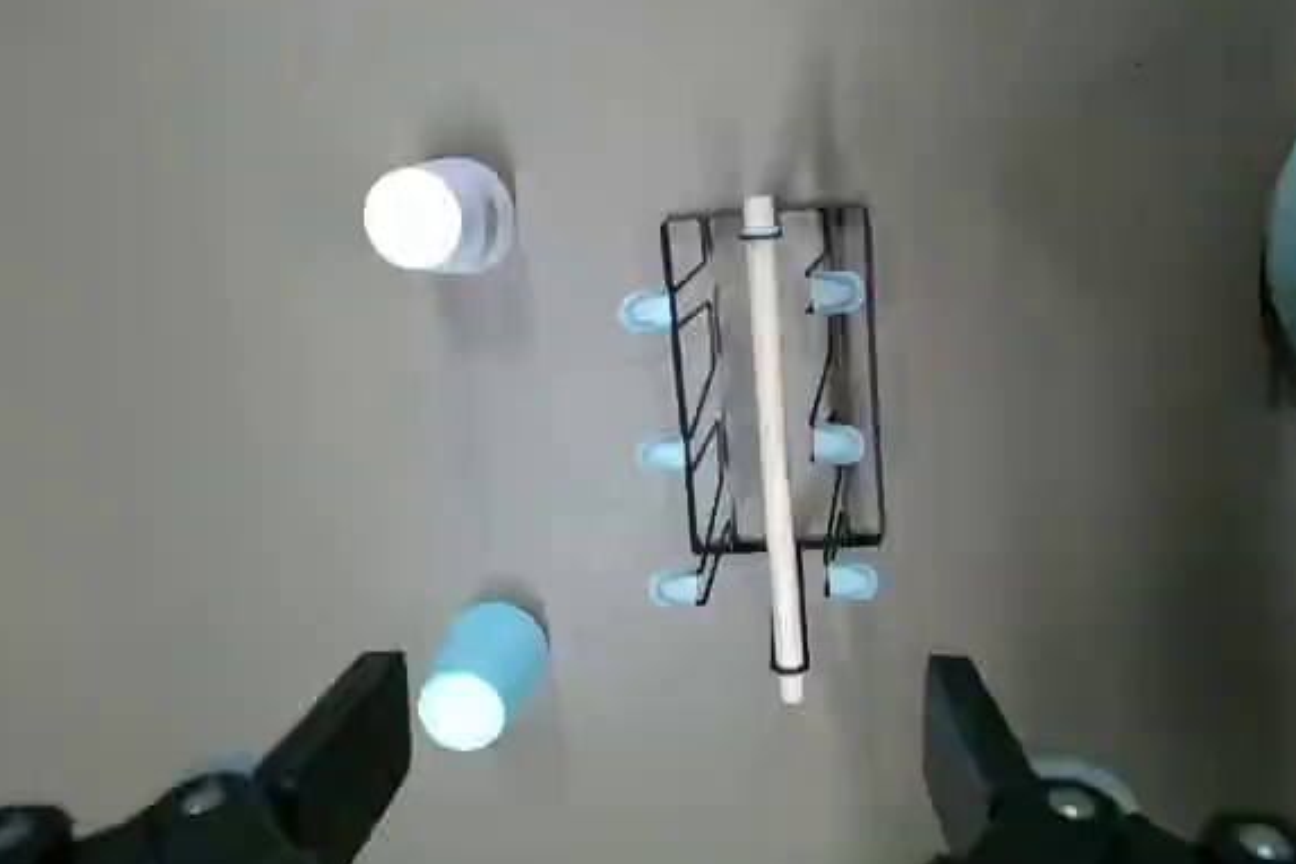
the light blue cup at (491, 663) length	9.9cm
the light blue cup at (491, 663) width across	6.5cm
